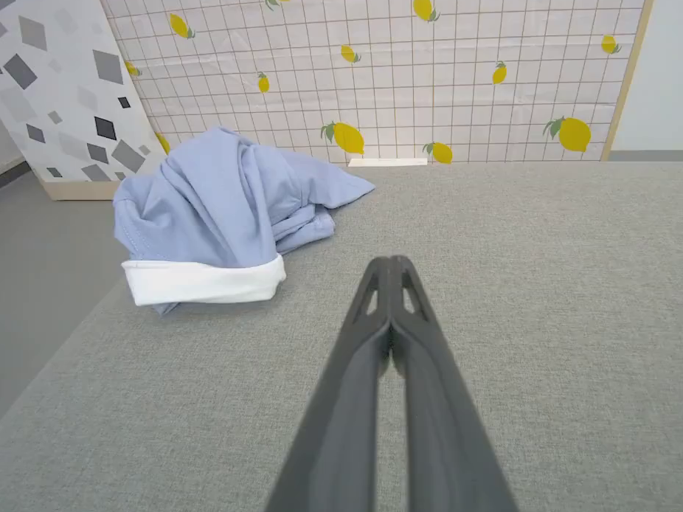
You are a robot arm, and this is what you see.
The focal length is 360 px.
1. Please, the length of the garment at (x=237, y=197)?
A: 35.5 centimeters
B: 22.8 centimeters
B
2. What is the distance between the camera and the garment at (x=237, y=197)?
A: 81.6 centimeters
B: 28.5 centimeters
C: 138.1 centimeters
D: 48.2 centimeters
B
